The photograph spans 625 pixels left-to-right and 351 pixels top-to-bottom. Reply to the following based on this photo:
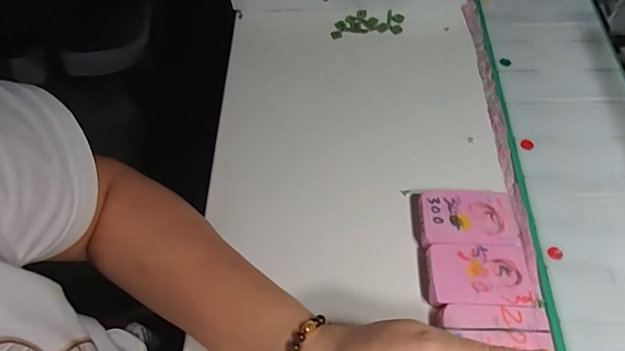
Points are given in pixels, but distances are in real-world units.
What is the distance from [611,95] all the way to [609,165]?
78 mm

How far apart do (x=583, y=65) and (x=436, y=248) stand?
24.4cm

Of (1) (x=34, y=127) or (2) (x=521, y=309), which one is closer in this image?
(1) (x=34, y=127)

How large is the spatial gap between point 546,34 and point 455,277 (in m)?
0.28

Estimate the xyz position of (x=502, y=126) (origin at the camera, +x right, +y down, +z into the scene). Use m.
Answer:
(0.172, -0.044, 0.372)

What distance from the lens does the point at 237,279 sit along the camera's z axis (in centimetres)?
26.0

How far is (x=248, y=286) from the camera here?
25.6 centimetres

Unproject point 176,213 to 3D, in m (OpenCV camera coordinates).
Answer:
(-0.099, 0.028, 0.300)

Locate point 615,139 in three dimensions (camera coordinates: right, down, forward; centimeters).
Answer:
(25.7, -3.0, 34.9)

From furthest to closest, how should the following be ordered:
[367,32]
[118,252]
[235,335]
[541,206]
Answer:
1. [367,32]
2. [541,206]
3. [118,252]
4. [235,335]

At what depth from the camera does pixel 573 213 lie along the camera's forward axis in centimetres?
32.4

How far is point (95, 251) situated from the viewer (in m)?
0.29

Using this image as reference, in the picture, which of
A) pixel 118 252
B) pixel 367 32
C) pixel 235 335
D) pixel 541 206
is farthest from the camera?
pixel 367 32

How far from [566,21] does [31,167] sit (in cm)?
49.5

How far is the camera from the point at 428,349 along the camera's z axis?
0.656 feet

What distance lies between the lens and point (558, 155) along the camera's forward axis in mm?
348

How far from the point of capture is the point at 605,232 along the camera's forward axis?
0.31 meters

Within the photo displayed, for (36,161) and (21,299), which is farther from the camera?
(36,161)

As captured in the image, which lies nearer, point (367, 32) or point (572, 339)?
point (572, 339)

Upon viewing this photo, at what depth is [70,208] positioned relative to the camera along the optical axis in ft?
0.86

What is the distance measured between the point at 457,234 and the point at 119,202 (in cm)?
24.8

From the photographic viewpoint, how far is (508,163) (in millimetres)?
355

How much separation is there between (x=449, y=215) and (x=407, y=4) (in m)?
0.25
